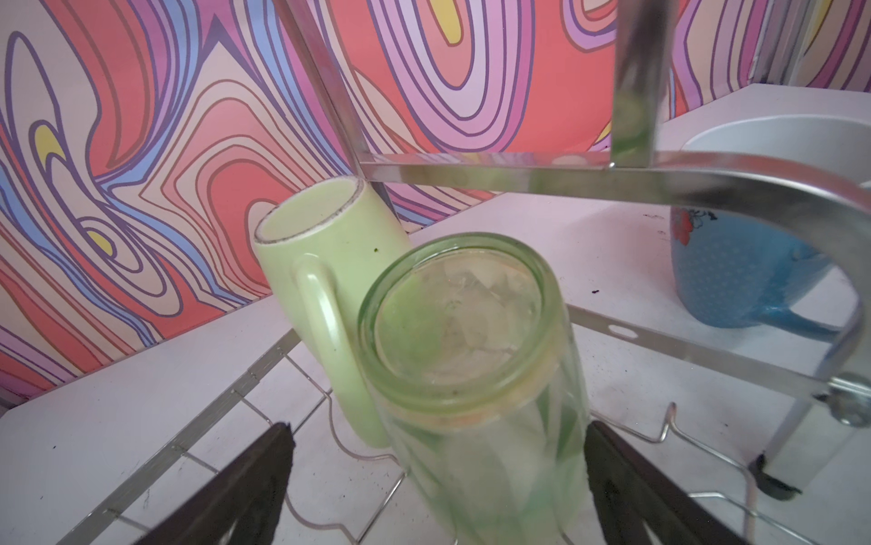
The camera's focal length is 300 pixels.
> hmm, the pale-green handled mug... left of my hand or right?
Left.
> Is the gripper going to be short of the pale-green handled mug even after moving 30 millimetres in the direction it points?
Yes.
> How much up or down, in end-effector terms, separates the jaws' aim from the pale-green handled mug?
Up by 40 millimetres.
